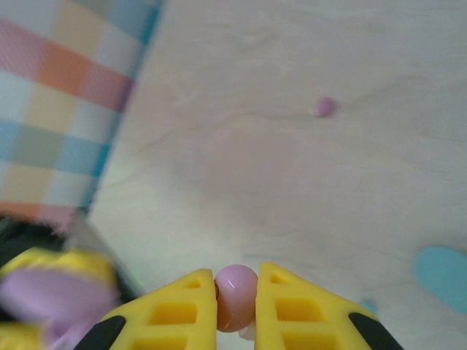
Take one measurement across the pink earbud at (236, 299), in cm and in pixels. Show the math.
Physical size: about 1.8 cm
Endpoints: (236, 265), (236, 331)
Size in pixels = 331 - 265 = 66 px
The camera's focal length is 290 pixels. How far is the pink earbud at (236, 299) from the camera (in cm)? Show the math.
Distance = focal length * physical size / size in pixels = 290 * 1.8 / 66 = 7.9 cm
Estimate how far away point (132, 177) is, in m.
0.57
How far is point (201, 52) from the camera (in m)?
0.51
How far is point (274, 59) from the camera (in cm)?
40.0
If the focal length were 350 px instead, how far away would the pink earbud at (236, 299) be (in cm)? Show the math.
Distance = focal length * physical size / size in pixels = 350 * 1.8 / 66 = 9.5 cm
